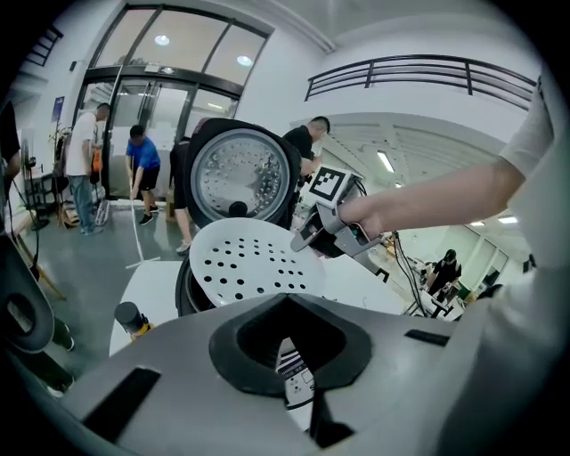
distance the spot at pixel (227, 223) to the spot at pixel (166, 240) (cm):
195.8
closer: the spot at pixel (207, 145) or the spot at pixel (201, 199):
spot at pixel (207, 145)
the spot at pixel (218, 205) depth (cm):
28.7
